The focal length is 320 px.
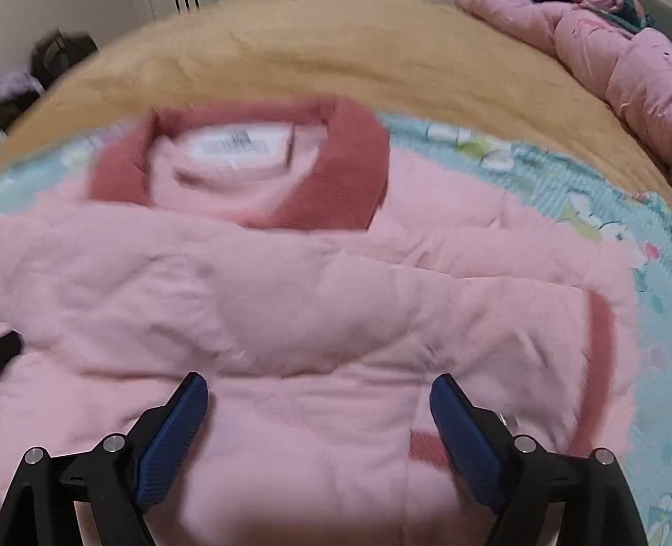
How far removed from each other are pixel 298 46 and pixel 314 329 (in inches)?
20.72

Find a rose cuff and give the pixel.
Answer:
[600, 348]

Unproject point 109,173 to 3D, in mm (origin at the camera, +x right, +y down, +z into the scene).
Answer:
(-170, -80, 188)

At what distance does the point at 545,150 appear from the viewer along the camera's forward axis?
0.275m

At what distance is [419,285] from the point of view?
11.1cm

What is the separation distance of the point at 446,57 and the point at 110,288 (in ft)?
1.957

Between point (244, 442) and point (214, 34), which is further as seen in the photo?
point (214, 34)

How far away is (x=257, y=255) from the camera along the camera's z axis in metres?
0.111

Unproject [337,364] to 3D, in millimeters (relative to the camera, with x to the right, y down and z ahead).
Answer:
(1, 32, 108)

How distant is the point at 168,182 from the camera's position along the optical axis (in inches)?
8.25

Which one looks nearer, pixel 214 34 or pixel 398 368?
pixel 398 368

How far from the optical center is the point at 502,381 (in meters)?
0.099

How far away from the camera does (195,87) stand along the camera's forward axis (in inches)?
13.70

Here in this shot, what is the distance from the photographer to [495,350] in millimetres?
101

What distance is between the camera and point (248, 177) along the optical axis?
8.15 inches

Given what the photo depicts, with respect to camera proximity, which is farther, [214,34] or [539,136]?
[214,34]

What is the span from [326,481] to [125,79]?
0.706 m

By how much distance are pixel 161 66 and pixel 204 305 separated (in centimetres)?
60.5
